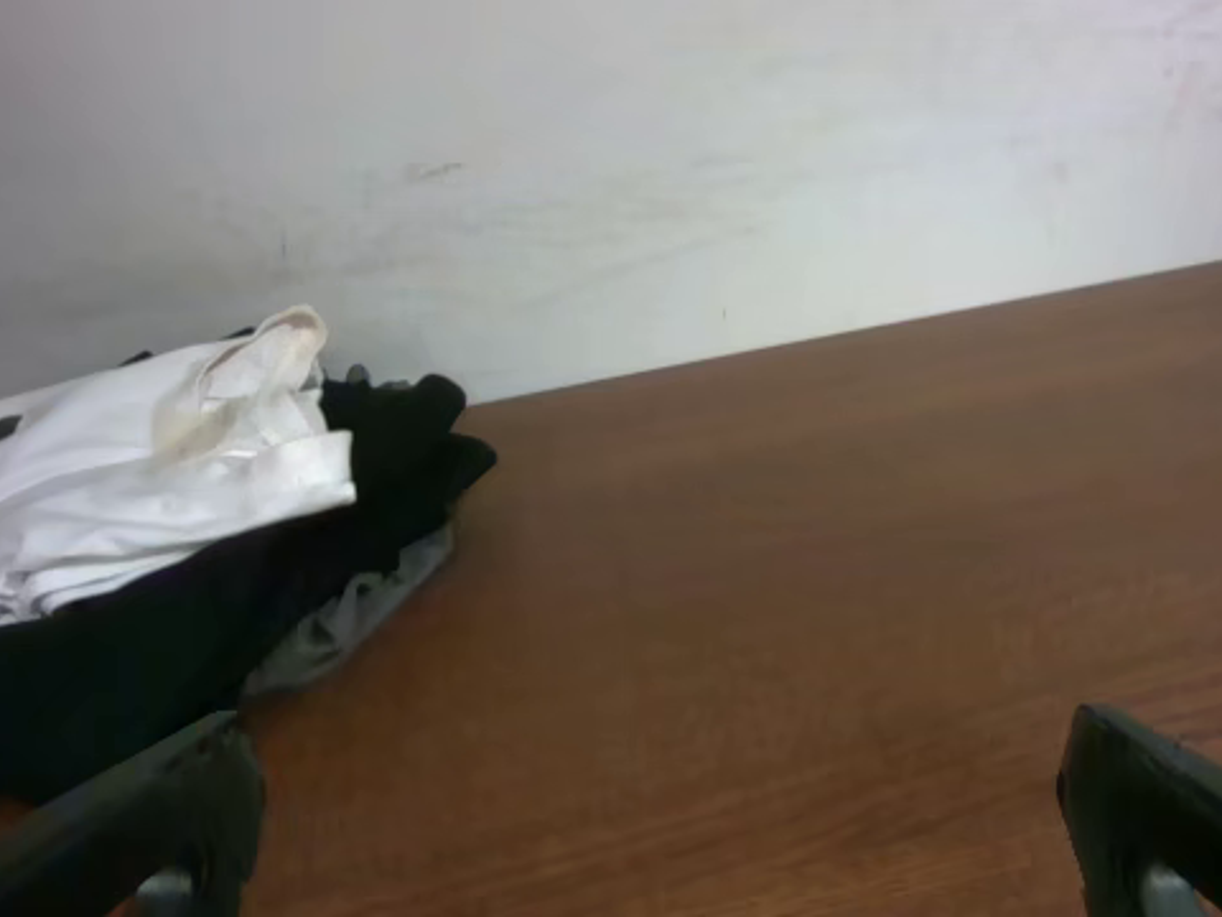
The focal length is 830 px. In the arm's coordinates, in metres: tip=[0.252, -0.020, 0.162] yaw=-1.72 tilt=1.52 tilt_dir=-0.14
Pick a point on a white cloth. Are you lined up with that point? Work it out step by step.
White cloth: at (39, 495)
Spot straight below the gripper: below the picture
Offset right in the picture ≈ -0.309 m
Offset up in the picture ≈ 0.261 m
Picture right, in the arm's axes = (cos(yaw), sin(yaw)) = (cos(-1.72), sin(-1.72)) = (-0.149, -0.989)
Picture up, in the arm's axes = (-sin(yaw), cos(yaw)) = (0.989, -0.149)
Move = offset right × picture right + offset up × picture up = -0.309 × (-0.149, -0.989) + 0.261 × (0.989, -0.149) = (0.304, 0.267) m
New position = tip + move = (0.252, -0.020) + (0.304, 0.267) = (0.556, 0.247) m
Distance to move = √(0.304² + 0.267²) = 0.405 m
Lined up (within 0.02 m)? 0.405 ≥ 0.02, so no
